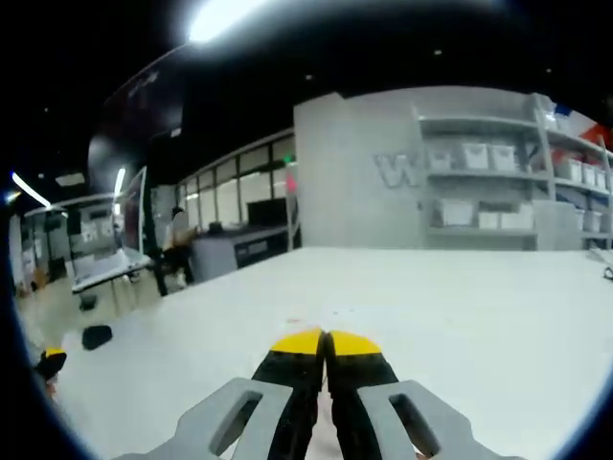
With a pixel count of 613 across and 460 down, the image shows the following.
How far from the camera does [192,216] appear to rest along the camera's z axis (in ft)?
16.45

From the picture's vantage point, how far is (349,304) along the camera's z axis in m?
0.45

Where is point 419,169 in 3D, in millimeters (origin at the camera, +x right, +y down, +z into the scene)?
(1222, -851, 2195)

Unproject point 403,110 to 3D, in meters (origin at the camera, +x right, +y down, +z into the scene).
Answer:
(1.094, -1.665, 2.111)

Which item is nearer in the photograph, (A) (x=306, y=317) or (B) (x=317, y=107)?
(A) (x=306, y=317)

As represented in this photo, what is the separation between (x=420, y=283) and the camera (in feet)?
1.66

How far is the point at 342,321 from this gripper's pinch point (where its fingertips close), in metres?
0.27

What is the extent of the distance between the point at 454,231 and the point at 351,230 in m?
1.29

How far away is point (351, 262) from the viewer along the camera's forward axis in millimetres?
797

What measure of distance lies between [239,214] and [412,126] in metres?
3.69

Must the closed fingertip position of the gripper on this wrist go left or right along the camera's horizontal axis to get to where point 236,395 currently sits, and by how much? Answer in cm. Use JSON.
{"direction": "left", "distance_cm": 3.9}

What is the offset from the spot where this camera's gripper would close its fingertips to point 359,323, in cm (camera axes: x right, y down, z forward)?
(6.4, 10.7, 23.0)

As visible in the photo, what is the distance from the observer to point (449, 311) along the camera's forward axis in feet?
1.10

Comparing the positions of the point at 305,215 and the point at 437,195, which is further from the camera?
the point at 305,215

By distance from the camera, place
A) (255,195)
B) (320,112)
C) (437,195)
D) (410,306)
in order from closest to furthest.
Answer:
(410,306) < (437,195) < (320,112) < (255,195)

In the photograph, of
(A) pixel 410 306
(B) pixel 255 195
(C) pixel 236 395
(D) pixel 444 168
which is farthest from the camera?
(B) pixel 255 195

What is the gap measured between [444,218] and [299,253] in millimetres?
1686

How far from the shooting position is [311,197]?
2.71 m

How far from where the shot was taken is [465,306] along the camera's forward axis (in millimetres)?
340

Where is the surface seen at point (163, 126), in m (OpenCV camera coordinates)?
(-0.387, -0.275, 0.332)

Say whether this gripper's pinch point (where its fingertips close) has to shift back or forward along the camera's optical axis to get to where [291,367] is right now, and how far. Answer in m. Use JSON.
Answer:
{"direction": "back", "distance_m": 0.058}

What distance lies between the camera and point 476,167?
138.9 centimetres

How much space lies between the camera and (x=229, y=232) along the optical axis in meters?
2.38

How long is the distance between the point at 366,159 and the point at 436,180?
0.93m

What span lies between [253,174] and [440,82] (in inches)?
146.46

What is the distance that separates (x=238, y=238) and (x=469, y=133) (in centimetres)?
292.8

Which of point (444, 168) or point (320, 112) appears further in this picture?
point (320, 112)
